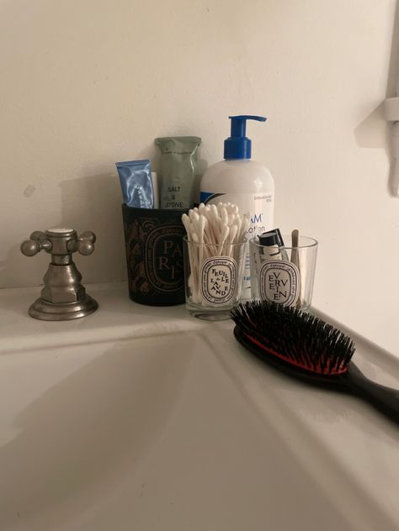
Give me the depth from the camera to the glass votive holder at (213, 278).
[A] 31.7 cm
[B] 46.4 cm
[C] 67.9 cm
[C] 67.9 cm
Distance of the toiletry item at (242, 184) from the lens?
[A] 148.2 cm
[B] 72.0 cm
[B] 72.0 cm
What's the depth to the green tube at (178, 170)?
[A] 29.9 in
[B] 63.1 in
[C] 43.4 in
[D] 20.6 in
[A] 29.9 in
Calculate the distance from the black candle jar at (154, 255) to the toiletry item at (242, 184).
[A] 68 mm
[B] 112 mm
[B] 112 mm
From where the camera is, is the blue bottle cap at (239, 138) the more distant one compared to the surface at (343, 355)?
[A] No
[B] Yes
[B] Yes
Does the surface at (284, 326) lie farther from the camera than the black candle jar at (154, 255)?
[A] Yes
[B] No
[B] No
